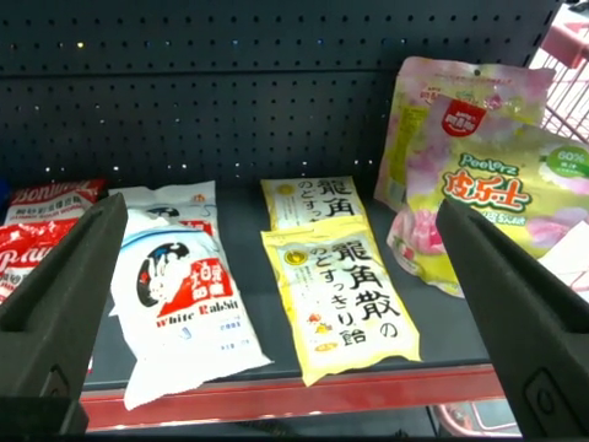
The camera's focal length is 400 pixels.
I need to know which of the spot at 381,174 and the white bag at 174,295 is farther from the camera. the spot at 381,174
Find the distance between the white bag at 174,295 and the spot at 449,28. 367 mm
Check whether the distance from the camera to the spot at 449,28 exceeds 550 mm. nope
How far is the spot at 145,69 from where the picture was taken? 393 mm
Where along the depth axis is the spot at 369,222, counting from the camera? 480 mm
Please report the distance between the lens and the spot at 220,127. 449 mm
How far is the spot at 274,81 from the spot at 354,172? 159 mm
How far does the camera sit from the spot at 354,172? 521 mm
